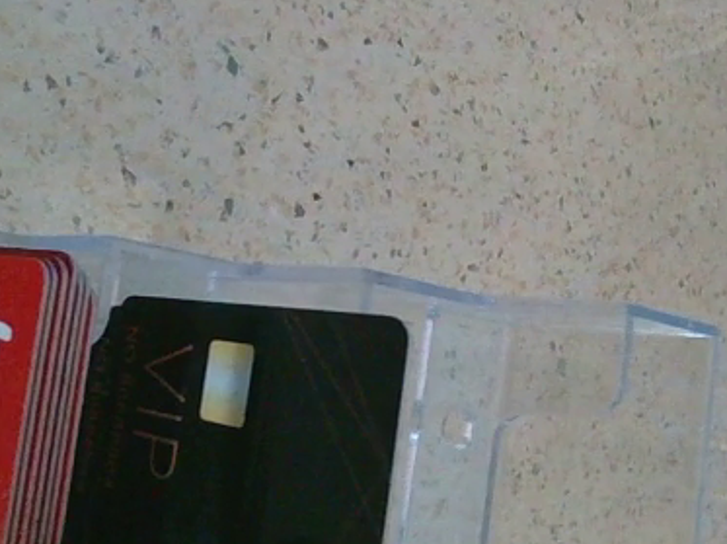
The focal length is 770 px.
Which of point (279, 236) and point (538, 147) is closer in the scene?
point (279, 236)

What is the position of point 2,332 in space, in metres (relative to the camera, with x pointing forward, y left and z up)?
(0.087, 0.043, -0.007)

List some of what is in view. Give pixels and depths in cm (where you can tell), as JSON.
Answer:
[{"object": "clear tray", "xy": [562, 414]}, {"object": "black card", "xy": [269, 453], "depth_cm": 8.4}]

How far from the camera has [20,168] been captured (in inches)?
5.47

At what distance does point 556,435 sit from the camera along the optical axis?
10.13 inches

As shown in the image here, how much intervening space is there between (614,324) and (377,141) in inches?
5.14

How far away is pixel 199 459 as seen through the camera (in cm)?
8.6

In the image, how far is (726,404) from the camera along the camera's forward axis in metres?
0.350

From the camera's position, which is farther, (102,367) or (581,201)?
(581,201)

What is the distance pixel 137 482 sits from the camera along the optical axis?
3.44 inches

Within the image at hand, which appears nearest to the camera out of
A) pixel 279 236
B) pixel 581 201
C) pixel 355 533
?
pixel 355 533

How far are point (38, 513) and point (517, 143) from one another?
19.2cm

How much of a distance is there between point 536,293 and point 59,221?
15.7 centimetres

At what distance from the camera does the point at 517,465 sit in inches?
9.57

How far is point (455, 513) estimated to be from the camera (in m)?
0.222

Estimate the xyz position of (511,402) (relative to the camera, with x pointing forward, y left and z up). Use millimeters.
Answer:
(241, -46, -41)

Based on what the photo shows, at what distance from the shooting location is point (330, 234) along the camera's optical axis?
190mm

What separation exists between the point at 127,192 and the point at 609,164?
0.187 m
